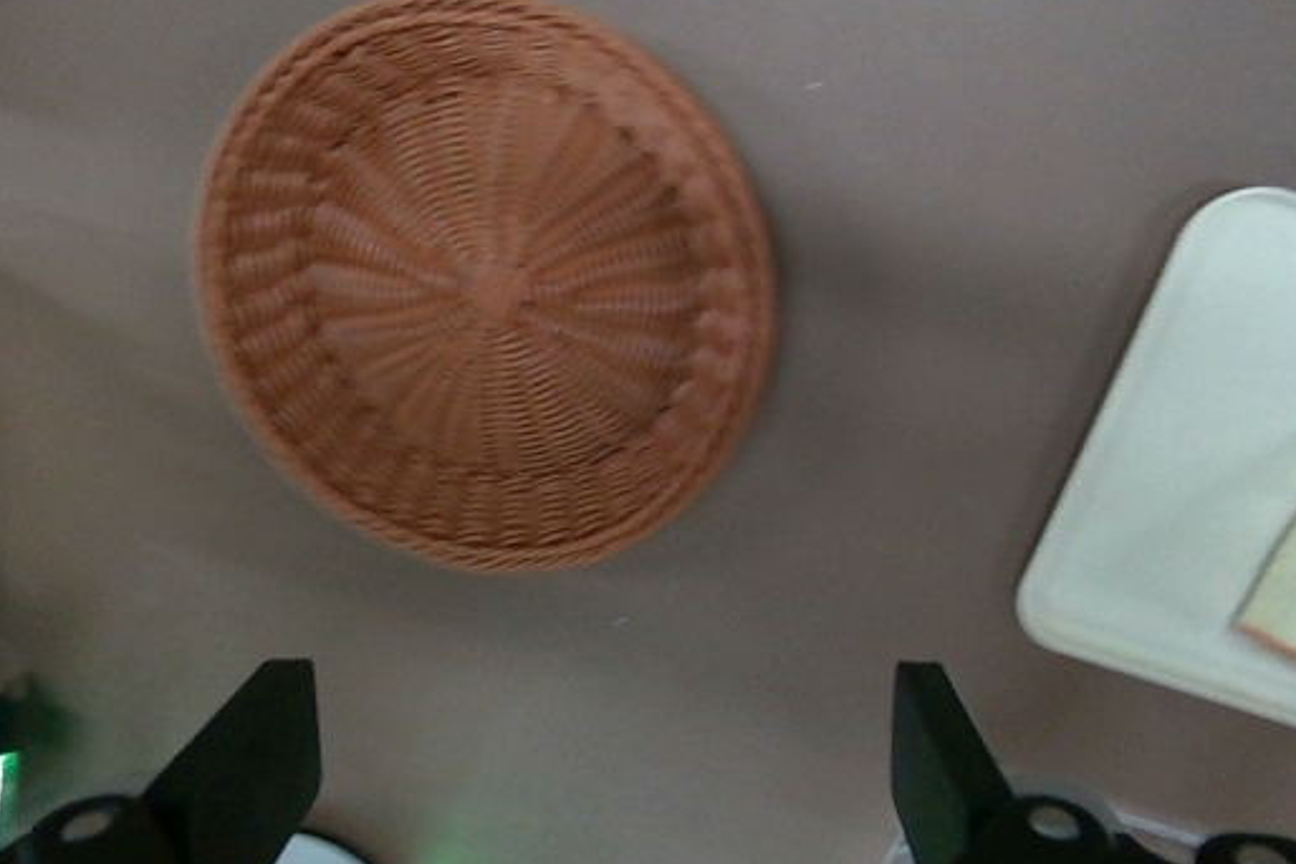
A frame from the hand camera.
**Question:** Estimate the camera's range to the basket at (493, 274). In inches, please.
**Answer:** The range from the camera to the basket at (493, 274) is 20.5 inches.

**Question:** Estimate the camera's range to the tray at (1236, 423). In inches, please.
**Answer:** The range from the camera to the tray at (1236, 423) is 19.4 inches.

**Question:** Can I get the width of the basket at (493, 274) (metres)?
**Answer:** The estimated width of the basket at (493, 274) is 0.289 metres.

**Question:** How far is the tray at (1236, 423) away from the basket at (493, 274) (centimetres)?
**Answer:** Measured in 3D, the distance from the tray at (1236, 423) to the basket at (493, 274) is 39.0 centimetres.

